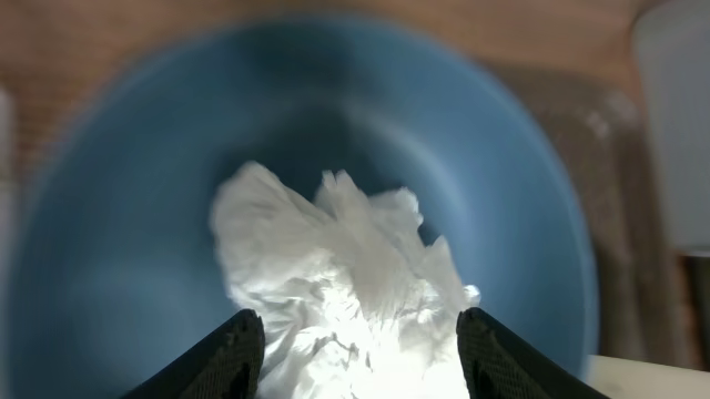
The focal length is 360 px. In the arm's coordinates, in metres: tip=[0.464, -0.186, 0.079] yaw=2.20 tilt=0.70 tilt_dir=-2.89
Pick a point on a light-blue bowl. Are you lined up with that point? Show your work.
Light-blue bowl: pixel (308, 94)
Going straight down, the gripper lands at: (319, 308)
Gap right in the image ≈ -0.006 m
Gap up in the image ≈ 0.090 m
Image right, in the arm's axes = (cos(yaw), sin(yaw)) = (cos(2.20), sin(2.20)) = (-0.589, 0.808)
Image up, in the arm's axes = (-sin(yaw), cos(yaw)) = (-0.808, -0.589)
Move = gap right × image right + gap up × image up = -0.006 × (-0.589, 0.808) + 0.090 × (-0.808, -0.589) = (-0.069, -0.058) m
Target = tip + move = (0.464, -0.186) + (-0.069, -0.058) = (0.395, -0.244) m
Length of the move = √((-0.069)² + (-0.058)²) = 0.090 m
Lined up (within 0.02 m)? 0.090 ≥ 0.02, so no
